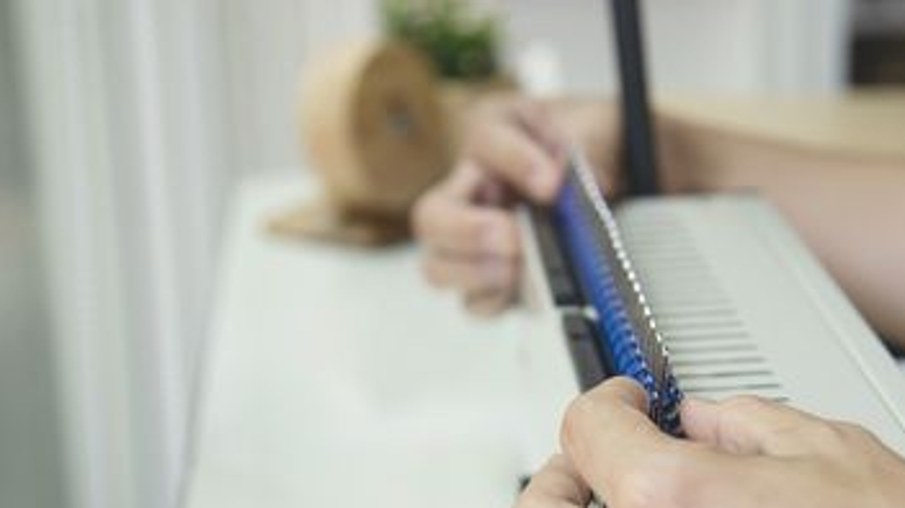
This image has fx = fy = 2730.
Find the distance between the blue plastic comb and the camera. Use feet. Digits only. 3.8
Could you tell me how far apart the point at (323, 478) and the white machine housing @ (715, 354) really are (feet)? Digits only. 1.1
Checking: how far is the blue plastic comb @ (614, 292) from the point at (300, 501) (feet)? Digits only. 0.9
